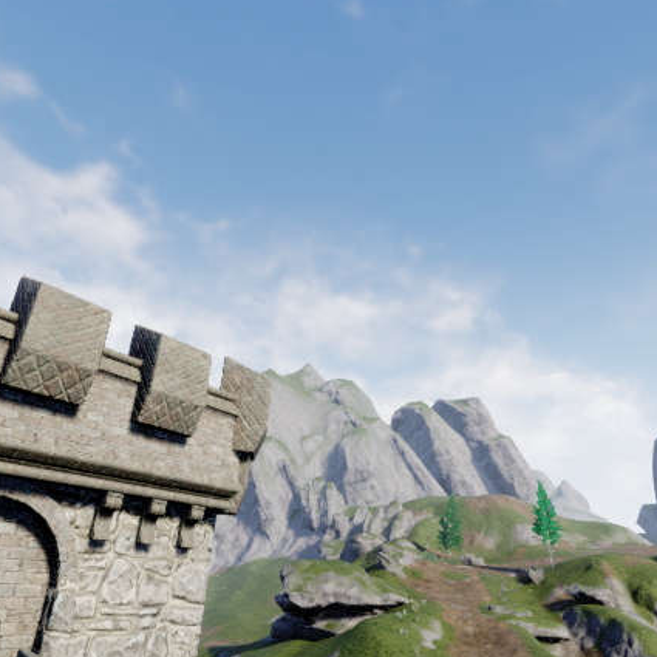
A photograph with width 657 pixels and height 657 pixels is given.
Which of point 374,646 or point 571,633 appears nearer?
point 374,646

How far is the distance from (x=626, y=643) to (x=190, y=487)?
165 ft

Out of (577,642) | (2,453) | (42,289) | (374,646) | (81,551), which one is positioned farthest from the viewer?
(577,642)

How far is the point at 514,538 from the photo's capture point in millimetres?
81950

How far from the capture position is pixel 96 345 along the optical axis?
862 cm

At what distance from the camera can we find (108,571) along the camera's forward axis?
8.94 m

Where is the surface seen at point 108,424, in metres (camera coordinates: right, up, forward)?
(-4.19, -1.84, 9.03)

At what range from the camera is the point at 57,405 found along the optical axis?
8.34 metres

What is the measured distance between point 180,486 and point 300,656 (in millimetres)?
44589

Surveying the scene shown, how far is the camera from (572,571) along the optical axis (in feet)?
202

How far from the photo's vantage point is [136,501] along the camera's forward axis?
9674mm

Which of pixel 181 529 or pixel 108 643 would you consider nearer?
pixel 108 643

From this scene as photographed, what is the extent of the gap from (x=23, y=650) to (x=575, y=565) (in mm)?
69805

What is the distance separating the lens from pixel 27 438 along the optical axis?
25.6 feet

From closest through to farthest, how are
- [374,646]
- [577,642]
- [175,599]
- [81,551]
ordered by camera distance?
[81,551] → [175,599] → [374,646] → [577,642]

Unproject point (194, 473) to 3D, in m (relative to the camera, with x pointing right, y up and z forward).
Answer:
(-2.92, -3.14, 10.35)

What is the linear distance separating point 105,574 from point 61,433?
285 cm

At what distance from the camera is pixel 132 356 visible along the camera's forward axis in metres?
10.3

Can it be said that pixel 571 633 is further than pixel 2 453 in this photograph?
Yes

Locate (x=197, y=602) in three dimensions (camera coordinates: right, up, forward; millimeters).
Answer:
(-2846, -5860, 10315)

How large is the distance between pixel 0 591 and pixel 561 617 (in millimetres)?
59125

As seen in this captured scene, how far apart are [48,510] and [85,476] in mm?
782

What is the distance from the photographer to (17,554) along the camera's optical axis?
8.03m
